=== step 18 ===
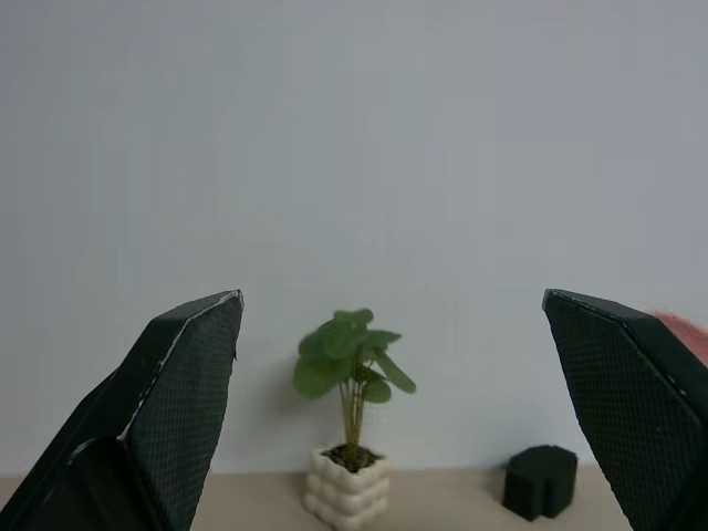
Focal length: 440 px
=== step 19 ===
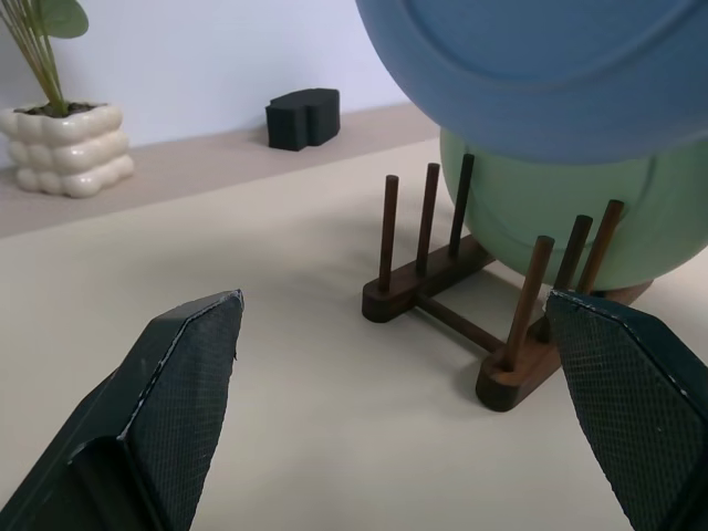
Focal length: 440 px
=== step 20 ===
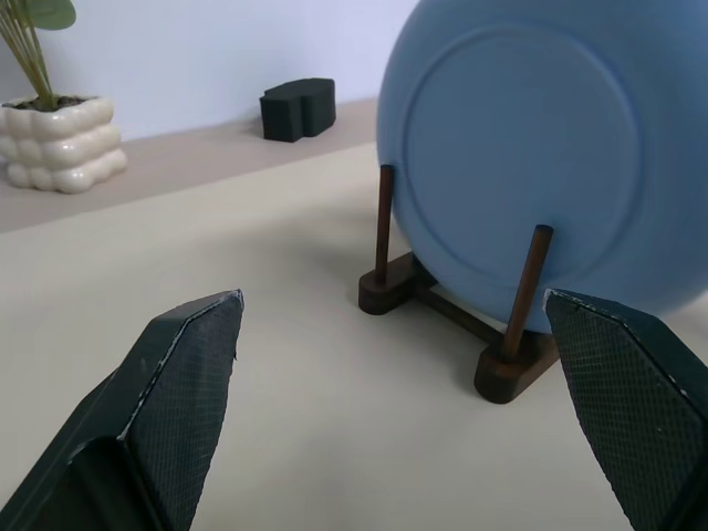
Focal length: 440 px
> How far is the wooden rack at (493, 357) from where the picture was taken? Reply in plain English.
21.7 cm from the camera.
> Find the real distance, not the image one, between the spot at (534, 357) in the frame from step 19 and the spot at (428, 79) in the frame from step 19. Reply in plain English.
Approximately 14.9 cm.
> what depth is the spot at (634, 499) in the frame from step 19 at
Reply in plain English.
Its depth is about 7.0 cm.
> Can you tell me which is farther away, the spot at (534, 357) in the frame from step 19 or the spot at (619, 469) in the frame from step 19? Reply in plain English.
The farther one is the spot at (534, 357) in the frame from step 19.
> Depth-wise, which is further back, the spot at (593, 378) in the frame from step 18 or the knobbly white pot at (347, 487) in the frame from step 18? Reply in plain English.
The knobbly white pot at (347, 487) in the frame from step 18 is the more distant one.
